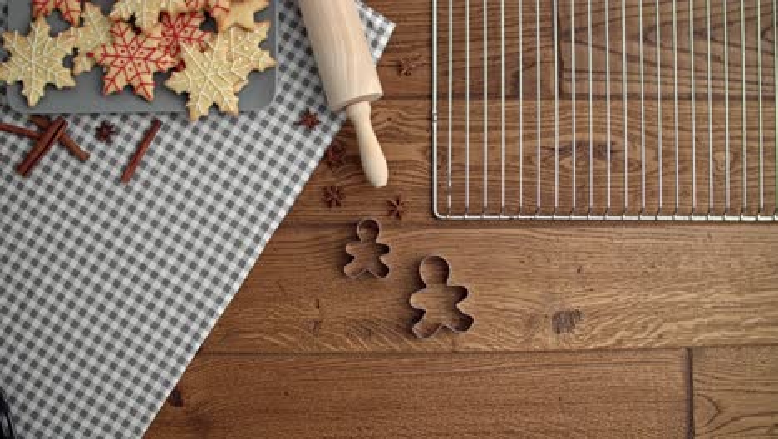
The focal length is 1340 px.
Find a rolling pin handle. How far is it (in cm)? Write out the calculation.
Pixel: (368, 145)
Endpoints: (356, 103), (381, 187)
Span in pixels = √((381 − 356)² + (187 − 103)²) = 88 px
Actual span ≈ 8.9 cm
Depth = focal length × actual span ÷ span in pixels = 1340 × 8.9 ÷ 88 = 135.5 cm
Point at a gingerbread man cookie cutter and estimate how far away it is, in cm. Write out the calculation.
Pixel: (439, 285)
Endpoints: (433, 255), (443, 328)
Span in pixels = √((443 − 433)² + (328 − 255)²) = 74 px
Actual span ≈ 8.0 cm
Depth = focal length × actual span ÷ span in pixels = 1340 × 8.0 ÷ 74 = 144.9 cm
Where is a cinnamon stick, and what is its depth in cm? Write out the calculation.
Pixel: (142, 152)
Endpoints: (123, 182), (158, 120)
Span in pixels = √((158 − 123)² + (182 − 120)²) = 71 px
Actual span ≈ 7.3 cm
Depth = focal length × actual span ÷ span in pixels = 1340 × 7.3 ÷ 71 = 137.8 cm
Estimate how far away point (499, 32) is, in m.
1.448
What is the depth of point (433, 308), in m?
1.450
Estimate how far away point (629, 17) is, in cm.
145.3
